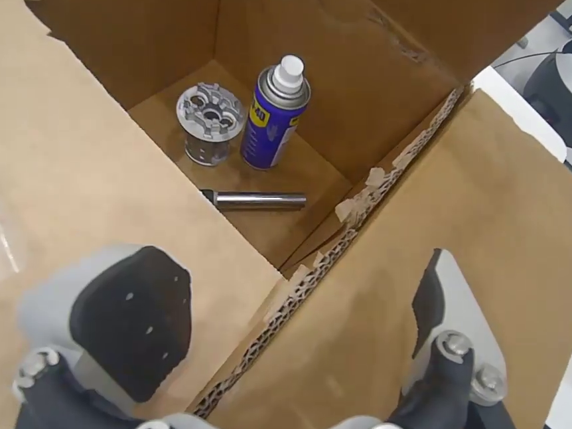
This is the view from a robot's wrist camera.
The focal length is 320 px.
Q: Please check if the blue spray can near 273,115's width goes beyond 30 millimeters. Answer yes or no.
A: Yes
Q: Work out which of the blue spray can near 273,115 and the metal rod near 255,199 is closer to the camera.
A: Pretty sure it's the blue spray can.
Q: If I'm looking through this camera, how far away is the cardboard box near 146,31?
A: Depth: 27.2 centimeters.
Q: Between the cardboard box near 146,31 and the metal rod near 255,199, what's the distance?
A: Looks like 17.7 centimeters.
